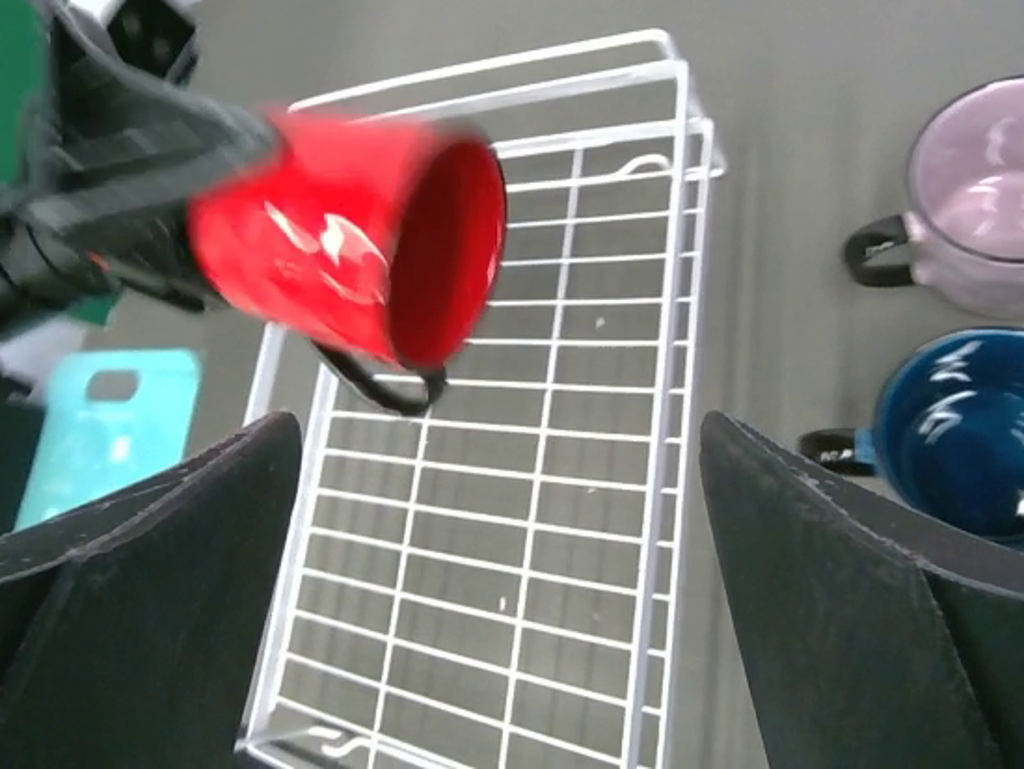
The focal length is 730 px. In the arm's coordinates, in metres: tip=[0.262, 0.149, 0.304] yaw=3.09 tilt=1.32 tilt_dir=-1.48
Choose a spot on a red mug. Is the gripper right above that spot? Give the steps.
Red mug: pixel (362, 239)
Going straight down, the gripper lands at: (770, 558)
Gap right in the image ≈ -0.062 m
Gap up in the image ≈ 0.074 m
Image right, in the arm's axes = (cos(yaw), sin(yaw)) = (cos(3.09), sin(3.09)) = (-0.999, 0.052)
Image up, in the arm's axes = (-sin(yaw), cos(yaw)) = (-0.052, -0.999)
Move = gap right × image right + gap up × image up = -0.062 × (-0.999, 0.052) + 0.074 × (-0.052, -0.999) = (0.058, -0.077) m
Target = tip + move = (0.262, 0.149) + (0.058, -0.077) = (0.320, 0.072) m
Length of the move = √(0.058² + (-0.077)²) = 0.096 m
Lined up (within 0.02 m)? 0.096 ≥ 0.02, so no
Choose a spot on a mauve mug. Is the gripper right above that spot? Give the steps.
Mauve mug: pixel (1008, 224)
Going straight down, the gripper lands at: (770, 558)
Gap right in the image ≈ 0.144 m
Gap up in the image ≈ 0.159 m
Image right, in the arm's axes = (cos(yaw), sin(yaw)) = (cos(3.09), sin(3.09)) = (-0.999, 0.052)
Image up, in the arm's axes = (-sin(yaw), cos(yaw)) = (-0.052, -0.999)
Move = gap right × image right + gap up × image up = 0.144 × (-0.999, 0.052) + 0.159 × (-0.052, -0.999) = (-0.152, -0.151) m
Target = tip + move = (0.262, 0.149) + (-0.152, -0.151) = (0.110, -0.002) m
Length of the move = √((-0.152)² + (-0.151)²) = 0.214 m
Lined up (within 0.02 m)? 0.214 ≥ 0.02, so no
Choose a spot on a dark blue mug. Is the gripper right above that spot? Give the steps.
Dark blue mug: pixel (991, 434)
Going straight down, the gripper lands at: (770, 558)
Gap right in the image ≈ 0.112 m
Gap up in the image ≈ 0.050 m
Image right, in the arm's axes = (cos(yaw), sin(yaw)) = (cos(3.09), sin(3.09)) = (-0.999, 0.052)
Image up, in the arm's axes = (-sin(yaw), cos(yaw)) = (-0.052, -0.999)
Move = gap right × image right + gap up × image up = 0.112 × (-0.999, 0.052) + 0.050 × (-0.052, -0.999) = (-0.114, -0.044) m
Target = tip + move = (0.262, 0.149) + (-0.114, -0.044) = (0.148, 0.105) m
Length of the move = √((-0.114)² + (-0.044)²) = 0.122 m
Lined up (within 0.02 m)? 0.122 ≥ 0.02, so no
